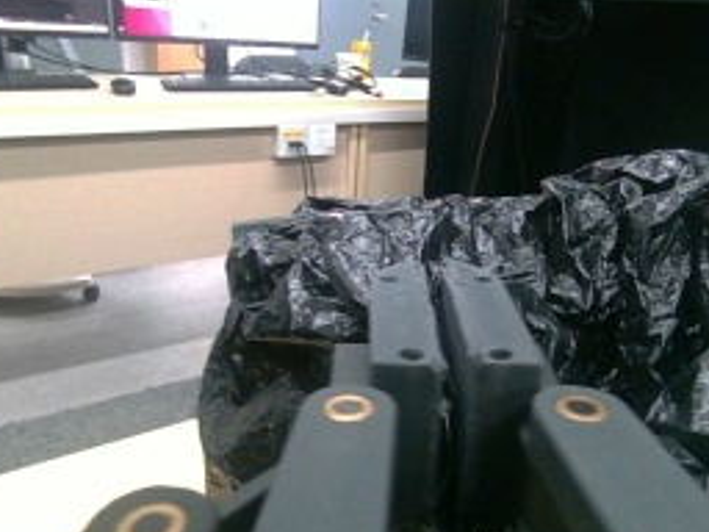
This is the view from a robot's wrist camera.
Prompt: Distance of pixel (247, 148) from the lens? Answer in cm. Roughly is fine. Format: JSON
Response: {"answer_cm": 156}

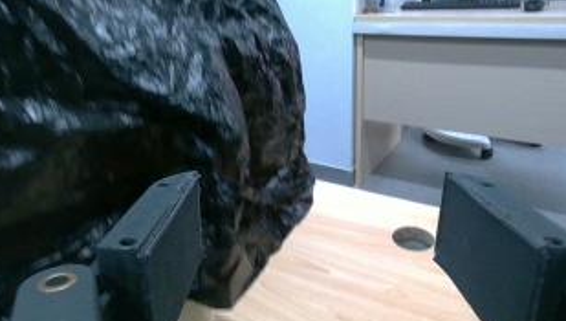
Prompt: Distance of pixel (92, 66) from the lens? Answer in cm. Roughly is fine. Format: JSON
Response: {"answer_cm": 14}

